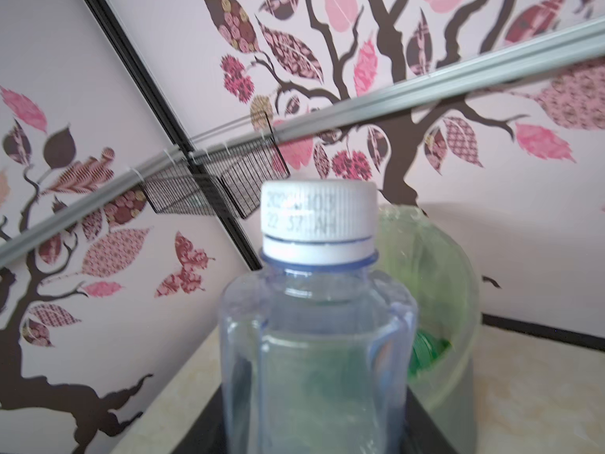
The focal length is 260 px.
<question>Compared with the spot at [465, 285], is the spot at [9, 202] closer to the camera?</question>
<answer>no</answer>
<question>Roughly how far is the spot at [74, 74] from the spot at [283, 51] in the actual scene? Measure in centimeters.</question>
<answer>48.8 centimetres</answer>
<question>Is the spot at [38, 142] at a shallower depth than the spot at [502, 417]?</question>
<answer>no</answer>
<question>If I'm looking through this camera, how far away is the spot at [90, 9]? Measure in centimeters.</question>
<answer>59.3 centimetres</answer>
